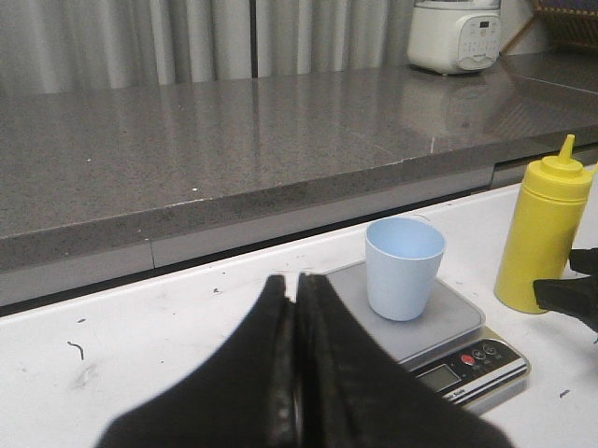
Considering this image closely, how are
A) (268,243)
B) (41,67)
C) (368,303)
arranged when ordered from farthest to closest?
(41,67) → (268,243) → (368,303)

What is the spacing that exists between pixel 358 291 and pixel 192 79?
83.1 centimetres

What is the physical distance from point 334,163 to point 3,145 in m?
0.512

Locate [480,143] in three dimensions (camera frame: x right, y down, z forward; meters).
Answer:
(0.298, -0.099, 0.760)

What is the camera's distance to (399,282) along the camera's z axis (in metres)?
0.422

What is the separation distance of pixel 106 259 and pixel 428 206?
49.6cm

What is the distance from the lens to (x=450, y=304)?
18.90 inches

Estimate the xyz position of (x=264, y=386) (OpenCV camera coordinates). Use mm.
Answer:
(-5, 27, 68)

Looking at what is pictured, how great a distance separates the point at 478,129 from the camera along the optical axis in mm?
827

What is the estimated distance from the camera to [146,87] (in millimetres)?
1070

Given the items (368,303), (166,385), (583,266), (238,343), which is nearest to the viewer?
(238,343)

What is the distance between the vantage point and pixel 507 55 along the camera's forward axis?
62.38 inches

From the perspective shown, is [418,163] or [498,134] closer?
[418,163]

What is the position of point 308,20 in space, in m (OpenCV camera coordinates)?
(0.023, -0.477, 1.198)

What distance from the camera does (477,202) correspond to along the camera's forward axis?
783mm

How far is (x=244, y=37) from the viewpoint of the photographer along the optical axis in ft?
3.771

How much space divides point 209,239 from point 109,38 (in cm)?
65.5

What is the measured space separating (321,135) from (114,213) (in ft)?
1.245

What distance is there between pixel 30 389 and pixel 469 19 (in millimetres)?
1162

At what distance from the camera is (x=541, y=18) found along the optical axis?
1.578 metres

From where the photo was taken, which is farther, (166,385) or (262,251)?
(262,251)

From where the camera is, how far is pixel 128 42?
3.457ft

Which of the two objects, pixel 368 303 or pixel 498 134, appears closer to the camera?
pixel 368 303
